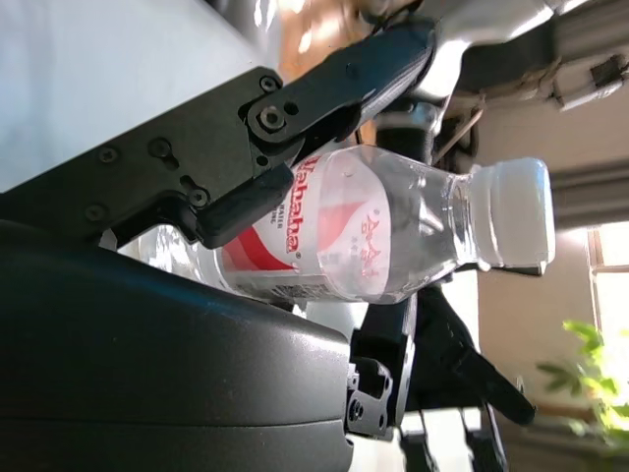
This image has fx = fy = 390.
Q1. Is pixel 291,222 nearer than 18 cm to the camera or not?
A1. Yes

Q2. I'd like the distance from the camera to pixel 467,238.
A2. Approximately 11.4 cm

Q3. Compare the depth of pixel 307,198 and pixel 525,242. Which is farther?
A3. Pixel 307,198

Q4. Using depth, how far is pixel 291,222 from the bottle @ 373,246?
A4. Approximately 2.9 cm

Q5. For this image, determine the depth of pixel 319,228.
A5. Approximately 12.5 cm

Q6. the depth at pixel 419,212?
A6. Approximately 11.7 cm

